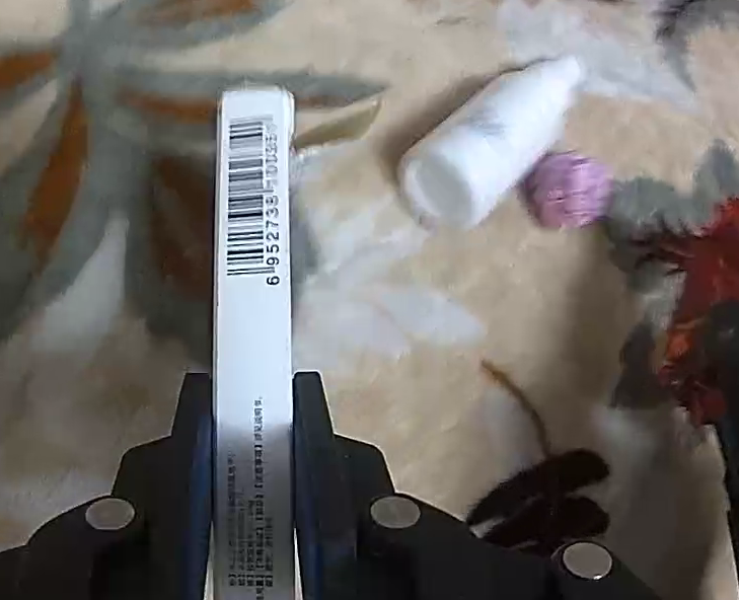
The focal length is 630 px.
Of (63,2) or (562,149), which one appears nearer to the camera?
(63,2)

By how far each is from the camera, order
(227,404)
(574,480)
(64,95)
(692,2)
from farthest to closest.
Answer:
1. (692,2)
2. (574,480)
3. (64,95)
4. (227,404)

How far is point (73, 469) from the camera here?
13.5 centimetres

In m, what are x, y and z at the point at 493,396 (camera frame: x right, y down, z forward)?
(0.039, 0.030, 0.190)

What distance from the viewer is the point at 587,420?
0.665 ft

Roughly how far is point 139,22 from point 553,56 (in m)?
0.162

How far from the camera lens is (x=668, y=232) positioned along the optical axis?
24.0 cm

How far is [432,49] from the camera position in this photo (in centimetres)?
21.0

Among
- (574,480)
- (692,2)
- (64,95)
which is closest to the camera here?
(64,95)

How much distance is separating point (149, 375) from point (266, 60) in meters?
0.102

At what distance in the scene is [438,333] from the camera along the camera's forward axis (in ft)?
0.612

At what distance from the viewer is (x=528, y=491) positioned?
18.7 centimetres

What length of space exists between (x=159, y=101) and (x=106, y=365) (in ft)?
0.249

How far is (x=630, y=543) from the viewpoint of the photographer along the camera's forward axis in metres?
0.198

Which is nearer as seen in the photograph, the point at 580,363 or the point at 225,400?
the point at 225,400

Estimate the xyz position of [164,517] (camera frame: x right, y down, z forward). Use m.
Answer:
(-0.025, 0.029, 0.075)

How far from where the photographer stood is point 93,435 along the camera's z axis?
139 mm

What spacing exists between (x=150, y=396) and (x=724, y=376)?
156 mm

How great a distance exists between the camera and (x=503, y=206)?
0.207 meters

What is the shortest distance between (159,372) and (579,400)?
136 mm

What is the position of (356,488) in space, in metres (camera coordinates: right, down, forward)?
(-0.001, 0.027, 0.086)

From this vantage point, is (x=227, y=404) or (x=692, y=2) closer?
(x=227, y=404)

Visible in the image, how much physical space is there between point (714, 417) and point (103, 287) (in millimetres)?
177
